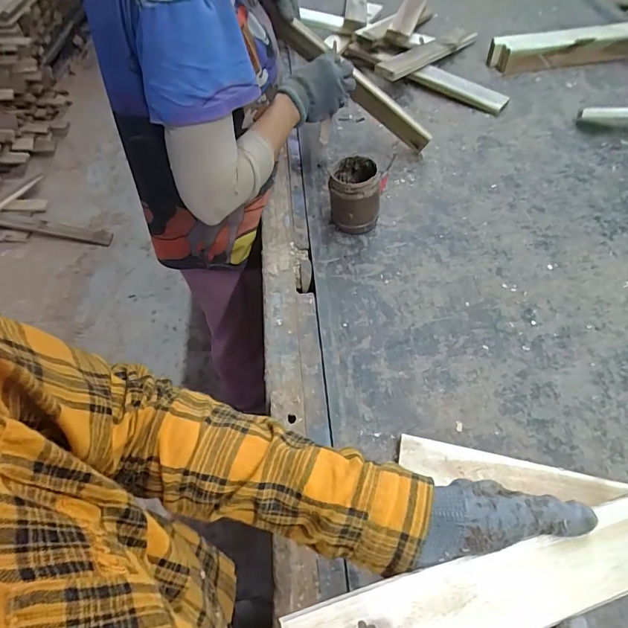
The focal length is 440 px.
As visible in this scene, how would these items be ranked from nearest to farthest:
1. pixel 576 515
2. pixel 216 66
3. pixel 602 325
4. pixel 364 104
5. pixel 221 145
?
pixel 576 515 → pixel 216 66 → pixel 221 145 → pixel 602 325 → pixel 364 104

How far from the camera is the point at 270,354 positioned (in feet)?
1.85

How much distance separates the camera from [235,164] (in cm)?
54.1

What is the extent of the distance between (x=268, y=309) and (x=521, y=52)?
0.80 m

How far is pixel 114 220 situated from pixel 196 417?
67.93 inches

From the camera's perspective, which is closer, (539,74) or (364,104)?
(364,104)

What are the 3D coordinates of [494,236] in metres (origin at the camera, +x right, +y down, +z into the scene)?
(0.270, -0.115, 0.659)

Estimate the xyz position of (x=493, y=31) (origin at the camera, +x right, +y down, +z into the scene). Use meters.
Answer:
(0.396, -0.622, 0.970)

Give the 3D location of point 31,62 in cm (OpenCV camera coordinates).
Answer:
(-130.0, -116.0, 202.7)

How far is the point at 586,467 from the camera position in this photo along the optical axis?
1.567ft

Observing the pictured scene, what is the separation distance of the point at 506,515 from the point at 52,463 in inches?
9.88

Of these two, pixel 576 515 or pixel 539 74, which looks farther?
pixel 539 74

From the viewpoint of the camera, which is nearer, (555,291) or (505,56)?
(555,291)

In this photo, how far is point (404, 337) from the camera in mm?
569

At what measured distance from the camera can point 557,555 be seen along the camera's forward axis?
0.28m

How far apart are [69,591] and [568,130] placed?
958 mm

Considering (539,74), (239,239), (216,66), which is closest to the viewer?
(216,66)

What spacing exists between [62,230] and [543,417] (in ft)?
6.06

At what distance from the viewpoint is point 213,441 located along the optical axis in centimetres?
31.2

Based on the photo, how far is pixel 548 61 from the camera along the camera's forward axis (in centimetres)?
92.5

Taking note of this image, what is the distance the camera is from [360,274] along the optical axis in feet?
2.05

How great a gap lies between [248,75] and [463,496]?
0.46 meters

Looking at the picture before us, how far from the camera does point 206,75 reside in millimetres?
457
